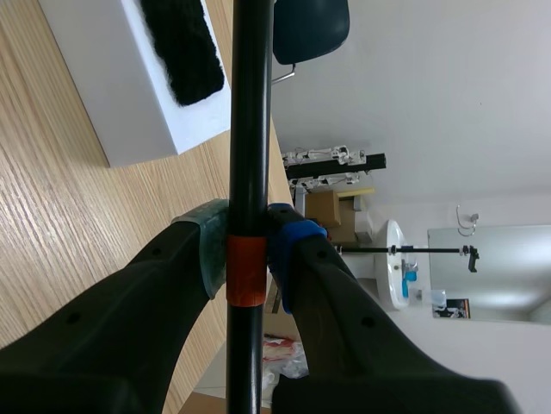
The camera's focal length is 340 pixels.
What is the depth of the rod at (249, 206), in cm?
10.7
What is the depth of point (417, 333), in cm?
231.8
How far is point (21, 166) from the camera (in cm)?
23.3
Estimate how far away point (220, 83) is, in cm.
31.6
